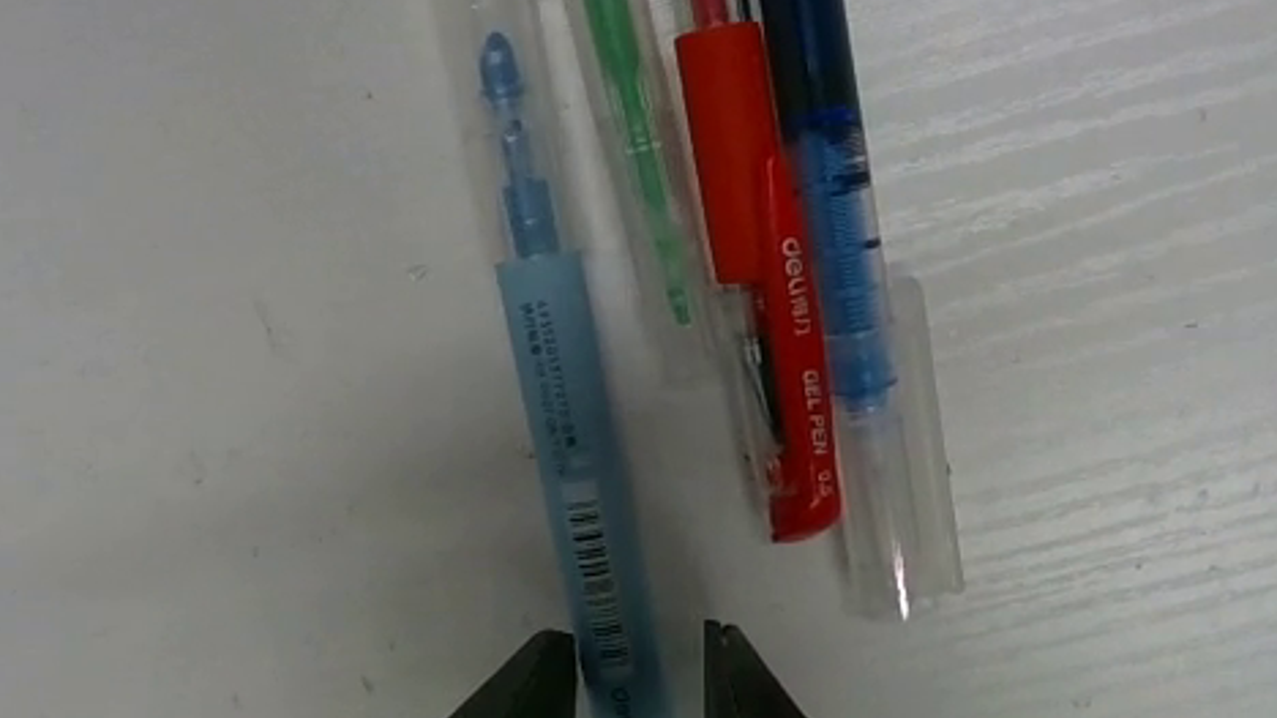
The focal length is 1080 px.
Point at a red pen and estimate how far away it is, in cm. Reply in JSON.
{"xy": [754, 230], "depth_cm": 12.9}
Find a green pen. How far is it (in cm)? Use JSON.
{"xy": [634, 148], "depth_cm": 13.0}
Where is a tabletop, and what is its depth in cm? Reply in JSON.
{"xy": [126, 339], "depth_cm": 15.0}
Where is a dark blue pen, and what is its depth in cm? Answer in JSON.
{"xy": [833, 176], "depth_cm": 12.7}
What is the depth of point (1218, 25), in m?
0.126
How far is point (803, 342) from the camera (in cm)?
13.1
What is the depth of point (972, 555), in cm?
15.0
